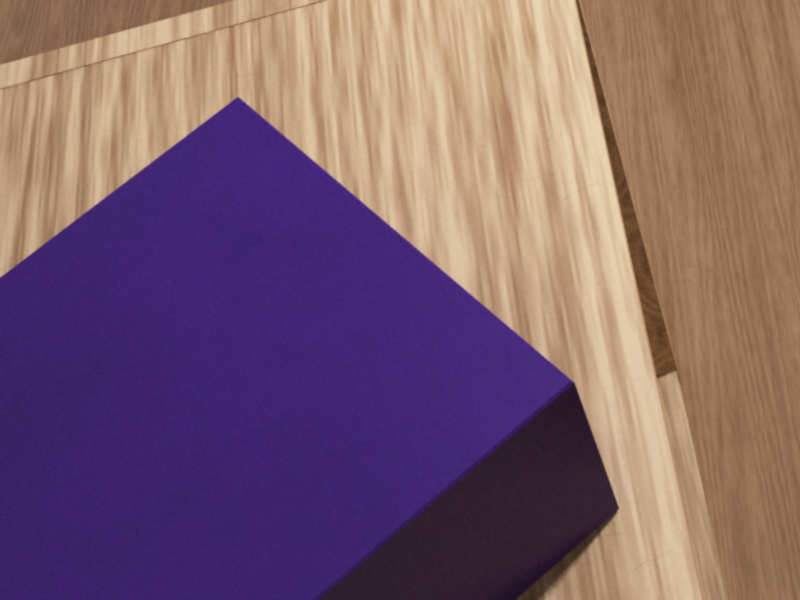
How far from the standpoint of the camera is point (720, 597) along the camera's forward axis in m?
0.822

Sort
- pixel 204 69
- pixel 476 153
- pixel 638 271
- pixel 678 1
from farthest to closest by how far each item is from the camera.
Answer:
pixel 678 1, pixel 638 271, pixel 204 69, pixel 476 153

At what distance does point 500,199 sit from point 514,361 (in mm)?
143

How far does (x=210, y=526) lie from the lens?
17.97 inches

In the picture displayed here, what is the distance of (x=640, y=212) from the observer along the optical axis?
3.277ft

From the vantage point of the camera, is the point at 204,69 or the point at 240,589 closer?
the point at 240,589

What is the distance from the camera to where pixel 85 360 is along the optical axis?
505 millimetres

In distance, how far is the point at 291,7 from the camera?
2.253ft

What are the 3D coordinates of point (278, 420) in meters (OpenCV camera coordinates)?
(-0.034, 0.034, 0.471)

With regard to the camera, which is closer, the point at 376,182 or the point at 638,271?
the point at 376,182

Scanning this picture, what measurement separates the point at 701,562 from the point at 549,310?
1.056ft

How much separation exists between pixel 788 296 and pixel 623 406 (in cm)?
43.3

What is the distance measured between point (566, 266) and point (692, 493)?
0.327 meters

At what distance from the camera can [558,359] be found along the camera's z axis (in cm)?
54.5

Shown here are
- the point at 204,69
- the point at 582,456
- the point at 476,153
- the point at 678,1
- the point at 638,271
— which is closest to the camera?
the point at 582,456

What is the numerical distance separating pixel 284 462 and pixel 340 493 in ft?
0.068

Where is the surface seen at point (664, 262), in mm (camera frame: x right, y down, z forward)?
(154, -22, 972)

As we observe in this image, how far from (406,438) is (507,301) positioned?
0.397 feet

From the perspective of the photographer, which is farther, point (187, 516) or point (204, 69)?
point (204, 69)

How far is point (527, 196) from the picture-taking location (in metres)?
0.591

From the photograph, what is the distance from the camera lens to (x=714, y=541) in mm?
840

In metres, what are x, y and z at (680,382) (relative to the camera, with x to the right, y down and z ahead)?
(0.154, 0.045, 0.917)

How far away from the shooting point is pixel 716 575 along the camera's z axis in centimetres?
82.9
